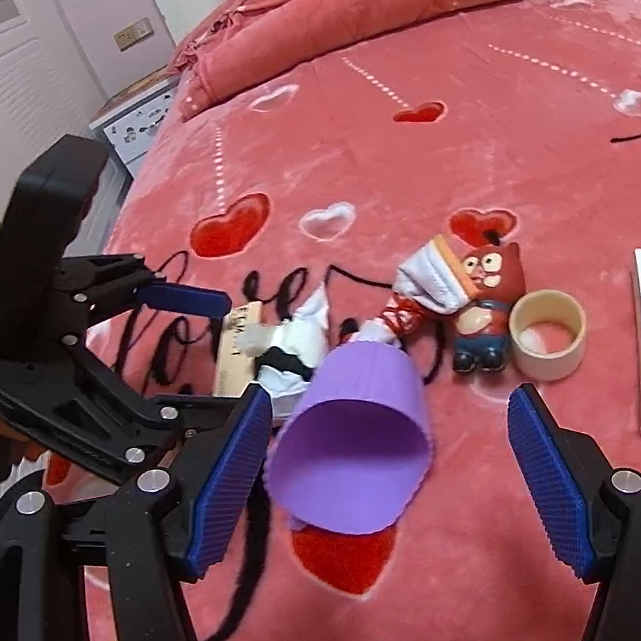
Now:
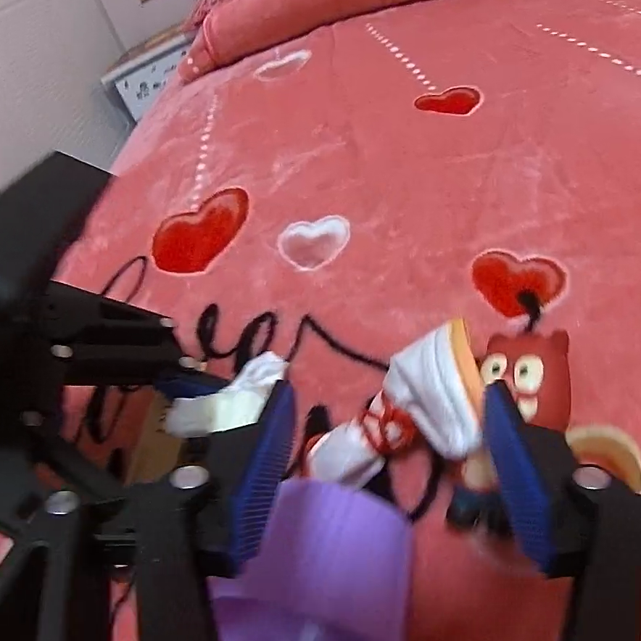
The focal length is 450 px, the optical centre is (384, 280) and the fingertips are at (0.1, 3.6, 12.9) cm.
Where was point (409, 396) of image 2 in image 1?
[413, 289]
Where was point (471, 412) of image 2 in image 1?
[458, 284]
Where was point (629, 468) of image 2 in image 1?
[574, 324]
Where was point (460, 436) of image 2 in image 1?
[452, 299]
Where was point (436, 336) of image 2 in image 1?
[426, 247]
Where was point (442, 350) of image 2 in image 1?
[431, 252]
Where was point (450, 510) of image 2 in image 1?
[454, 363]
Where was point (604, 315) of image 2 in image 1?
[547, 239]
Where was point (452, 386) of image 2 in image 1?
[442, 269]
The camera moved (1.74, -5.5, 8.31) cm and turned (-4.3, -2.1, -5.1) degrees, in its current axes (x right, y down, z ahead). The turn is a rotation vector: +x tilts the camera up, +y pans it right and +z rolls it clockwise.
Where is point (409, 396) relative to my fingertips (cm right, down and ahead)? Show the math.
In image 1: (413, 289)
Lens distortion: small
Corrected for the turn = (413, 289) rotated by (4.3, 2.1, 5.1) degrees = (430, 259)
Shift in y = 259 − 396 = -137 px
Pixels from centre = 259 − 280 = -21 px
Depth = (focal length × move down − pixels from centre × move ahead) / shift = (450 × (-5.5) − (-21) × 8.31) / (-137) = (-2475 − (-174.51)) / (-137) = -2300.49 / (-137) = 16.8 cm
Right of the camera ≈ 0.9 cm
Down from the camera ≈ 4.5 cm
From the fingertips = (right, down, depth) − fingertips = (0.9, 4.5, 16.8) − (0.1, 3.6, 12.9) = (0.8, 0.9, 3.9) cm
If I closed now, would that point be between the fingertips? no
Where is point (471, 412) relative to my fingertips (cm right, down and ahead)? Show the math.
In image 1: (458, 284)
Lens distortion: small
Corrected for the turn = (458, 284) rotated by (4.3, 2.1, 5.1) degrees = (476, 258)
Shift in y = 258 − 412 = -154 px
Pixels from centre = 258 − 280 = -22 px
Depth = (focal length × move down − pixels from centre × move ahead) / shift = (450 × (-5.5) − (-22) × 8.31) / (-154) = (-2475 − (-182.82)) / (-154) = -2292.18 / (-154) = 14.9 cm
Right of the camera ≈ 3.0 cm
Down from the camera ≈ 4.6 cm
From the fingertips = (right, down, depth) − fingertips = (3.0, 4.6, 14.9) − (0.1, 3.6, 12.9) = (2.9, 1.0, 2.0) cm
If I closed now, would that point be between the fingertips? no
